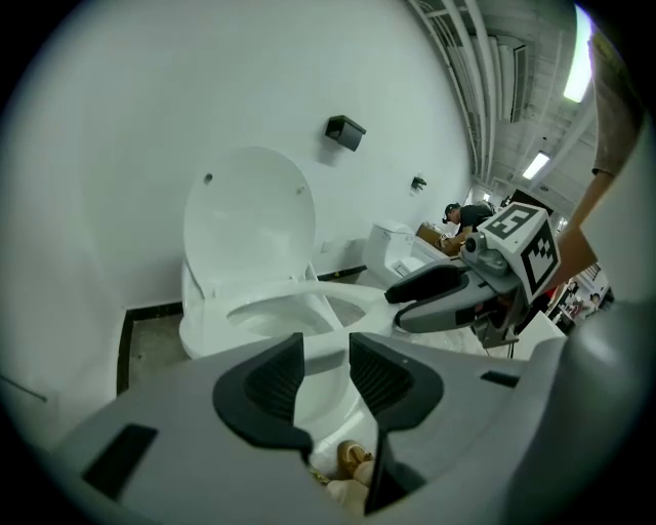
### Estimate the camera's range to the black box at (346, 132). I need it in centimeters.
~60.3 cm

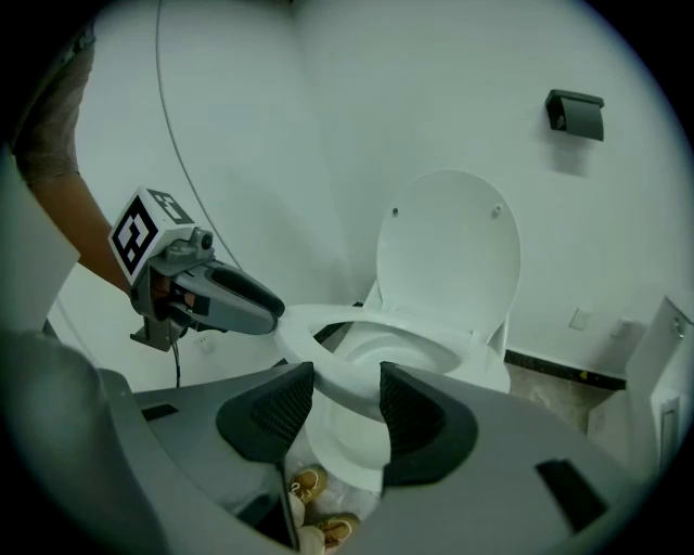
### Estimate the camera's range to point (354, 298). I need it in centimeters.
~123.9 cm

